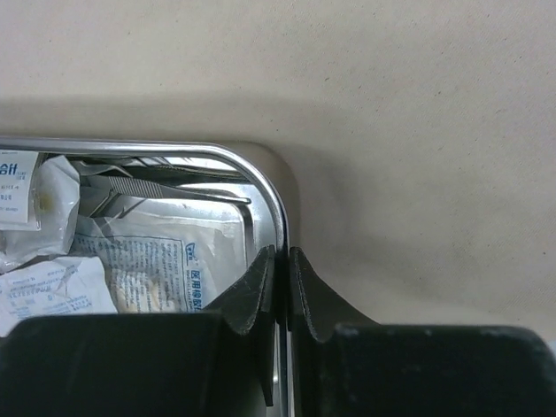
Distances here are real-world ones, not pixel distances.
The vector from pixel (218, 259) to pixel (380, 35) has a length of 13 cm.
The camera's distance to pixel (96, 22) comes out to 16 cm.
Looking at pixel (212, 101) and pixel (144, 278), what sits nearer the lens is pixel (212, 101).
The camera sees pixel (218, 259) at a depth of 18 cm.
